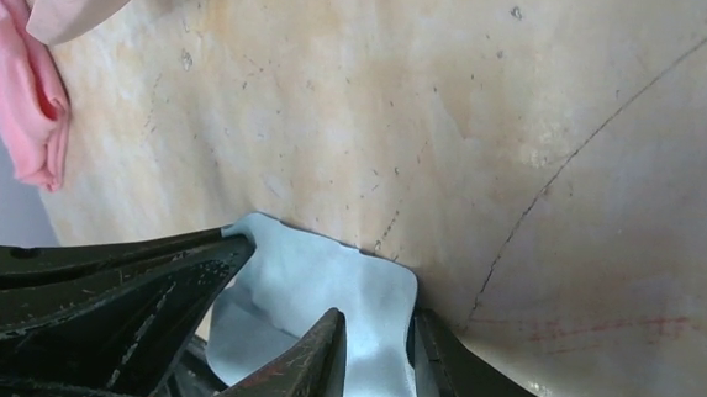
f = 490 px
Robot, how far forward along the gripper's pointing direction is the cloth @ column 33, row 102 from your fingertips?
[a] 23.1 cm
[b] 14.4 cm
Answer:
[a]
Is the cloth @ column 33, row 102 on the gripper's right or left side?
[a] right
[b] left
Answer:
[b]
